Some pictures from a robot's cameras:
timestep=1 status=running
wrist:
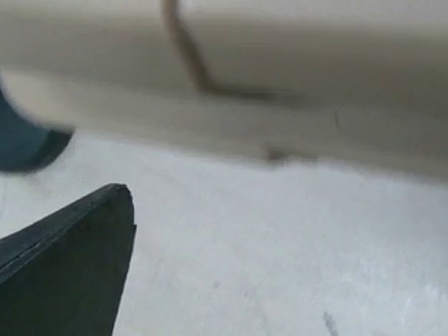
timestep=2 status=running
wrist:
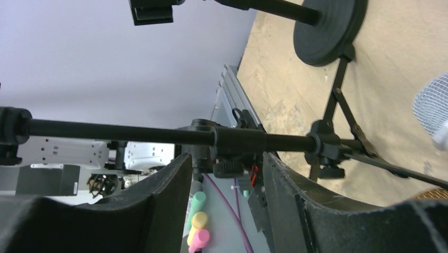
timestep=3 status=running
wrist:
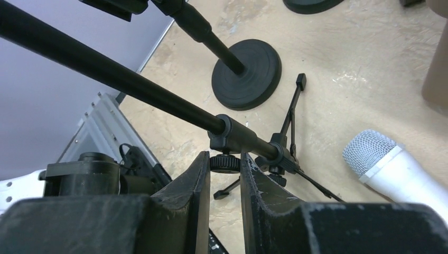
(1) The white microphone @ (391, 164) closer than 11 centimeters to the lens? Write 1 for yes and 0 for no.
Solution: 0
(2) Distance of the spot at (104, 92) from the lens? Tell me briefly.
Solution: Roughly 53 centimeters.
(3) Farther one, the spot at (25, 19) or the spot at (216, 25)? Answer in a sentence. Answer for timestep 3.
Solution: The farther one is the spot at (216, 25).
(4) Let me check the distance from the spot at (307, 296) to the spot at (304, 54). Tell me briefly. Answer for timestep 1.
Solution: Estimated: 26 centimeters.
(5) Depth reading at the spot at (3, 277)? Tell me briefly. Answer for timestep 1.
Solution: About 10 centimeters from the camera.
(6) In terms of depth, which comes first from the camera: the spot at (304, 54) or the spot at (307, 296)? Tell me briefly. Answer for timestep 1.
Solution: The spot at (304, 54), it seems.
